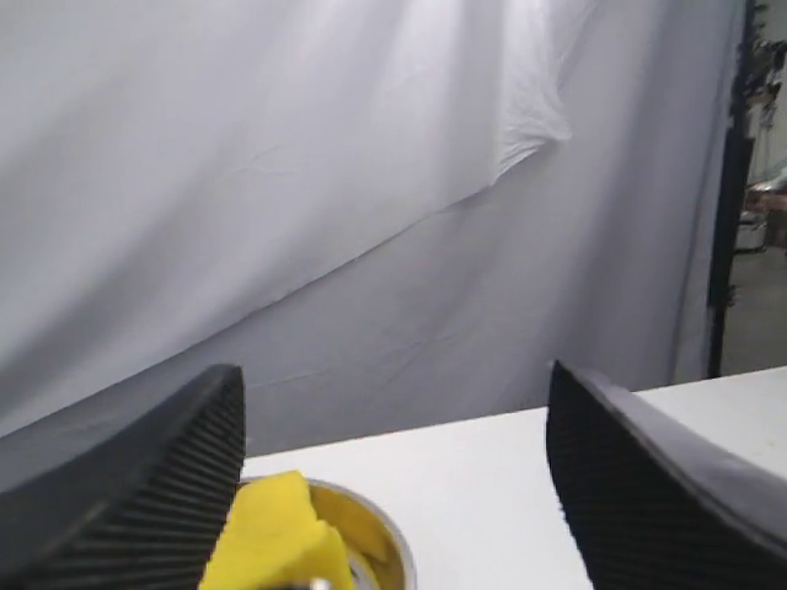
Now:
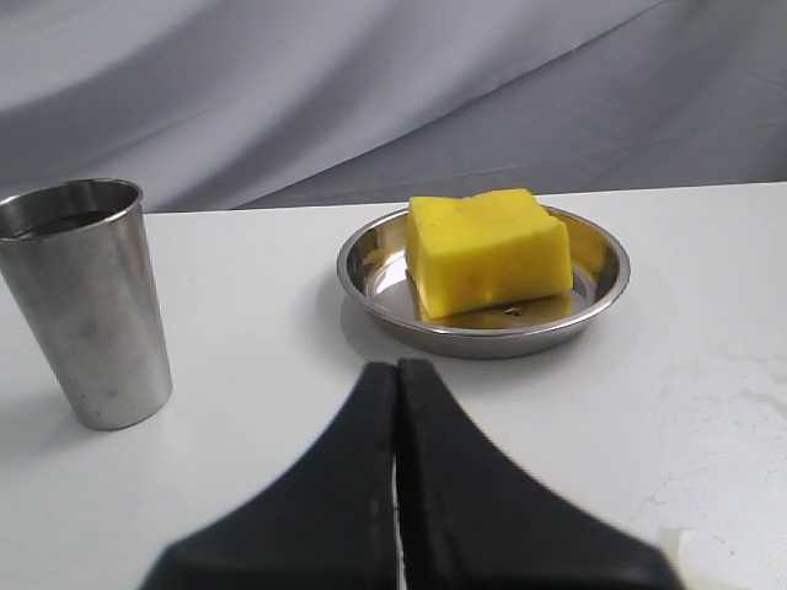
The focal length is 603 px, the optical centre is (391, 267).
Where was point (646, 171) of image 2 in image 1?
[439, 364]
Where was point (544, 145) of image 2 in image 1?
[339, 346]
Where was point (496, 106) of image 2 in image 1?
[286, 311]
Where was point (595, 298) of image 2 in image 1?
out of view
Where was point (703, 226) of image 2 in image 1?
[491, 474]
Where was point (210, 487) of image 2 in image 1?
out of view
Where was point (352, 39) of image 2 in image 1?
[119, 253]
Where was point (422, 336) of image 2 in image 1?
out of view
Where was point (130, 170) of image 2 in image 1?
out of view
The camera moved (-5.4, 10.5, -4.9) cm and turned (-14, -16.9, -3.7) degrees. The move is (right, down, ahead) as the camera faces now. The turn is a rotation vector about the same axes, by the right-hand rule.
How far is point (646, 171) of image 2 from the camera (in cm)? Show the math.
Match in image 1: (439, 364)
Lens distortion: small
Corrected for the turn = (439, 364) rotated by (14, 16.9, 3.7) degrees = (625, 225)
Disparity in y = 225 − 171 = 54 px
Pixels from centre = 225 − 267 = -42 px
Depth = (focal length × move down − pixels from centre × move ahead) / disparity = (603 × 10.5 − (-42) × (-4.9)) / 54 = (6331.5 − 205.8) / 54 = 6125.7 / 54 = 113.4 cm
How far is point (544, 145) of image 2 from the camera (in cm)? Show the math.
Match in image 1: (339, 346)
Lens distortion: small
Corrected for the turn = (339, 346) rotated by (14, 16.9, 3.7) degrees = (519, 199)
Disparity in y = 199 − 145 = 54 px
Pixels from centre = 199 − 267 = -68 px
Depth = (focal length × move down − pixels from centre × move ahead) / disparity = (603 × 10.5 − (-68) × (-4.9)) / 54 = (6331.5 − 333.2) / 54 = 5998.3 / 54 = 111.1 cm
